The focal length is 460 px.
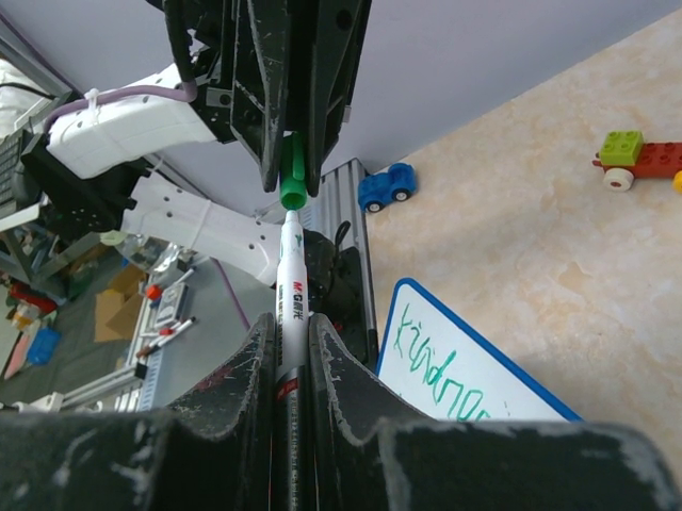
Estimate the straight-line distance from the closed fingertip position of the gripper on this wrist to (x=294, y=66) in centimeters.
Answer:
12.3

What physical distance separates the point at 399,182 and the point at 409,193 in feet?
0.076

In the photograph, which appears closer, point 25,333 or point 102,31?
point 102,31

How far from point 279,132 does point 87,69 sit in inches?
26.65

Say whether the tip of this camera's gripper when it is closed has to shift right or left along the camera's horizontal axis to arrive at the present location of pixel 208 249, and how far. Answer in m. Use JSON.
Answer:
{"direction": "left", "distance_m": 0.144}

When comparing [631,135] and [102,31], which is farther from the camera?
[102,31]

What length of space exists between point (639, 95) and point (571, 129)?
80 mm

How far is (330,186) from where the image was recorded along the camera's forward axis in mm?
853

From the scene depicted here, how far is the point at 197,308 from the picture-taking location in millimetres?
902

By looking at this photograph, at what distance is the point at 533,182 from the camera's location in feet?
1.991

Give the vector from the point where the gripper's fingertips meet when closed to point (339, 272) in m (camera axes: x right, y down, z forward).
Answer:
(0.011, 0.004, 0.556)

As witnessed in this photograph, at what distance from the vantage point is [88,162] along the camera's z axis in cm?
43.1

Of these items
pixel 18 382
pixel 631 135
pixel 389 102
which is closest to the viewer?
pixel 631 135

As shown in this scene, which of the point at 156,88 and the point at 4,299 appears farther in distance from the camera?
the point at 4,299

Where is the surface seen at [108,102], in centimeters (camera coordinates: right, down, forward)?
(-20.8, -13.7, 39.7)

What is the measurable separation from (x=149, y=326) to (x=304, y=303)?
0.915m

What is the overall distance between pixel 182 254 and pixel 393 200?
0.525 m

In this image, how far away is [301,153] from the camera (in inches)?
7.65

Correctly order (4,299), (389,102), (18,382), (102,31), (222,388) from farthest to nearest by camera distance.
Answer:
(4,299) → (18,382) → (389,102) → (102,31) → (222,388)

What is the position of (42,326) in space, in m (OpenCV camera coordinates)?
(-2.385, 0.565, 3.491)

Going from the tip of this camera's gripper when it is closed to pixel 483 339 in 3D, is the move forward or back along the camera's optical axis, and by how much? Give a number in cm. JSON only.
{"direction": "forward", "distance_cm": 20.5}

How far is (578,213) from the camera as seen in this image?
54.8 centimetres

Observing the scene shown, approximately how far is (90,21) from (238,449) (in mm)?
778

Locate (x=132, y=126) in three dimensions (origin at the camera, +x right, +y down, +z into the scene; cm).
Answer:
(-18.3, -11.4, 39.2)

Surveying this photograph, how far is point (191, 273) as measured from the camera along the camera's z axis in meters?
0.968

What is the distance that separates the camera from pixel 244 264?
55.1cm

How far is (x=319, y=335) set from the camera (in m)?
0.116
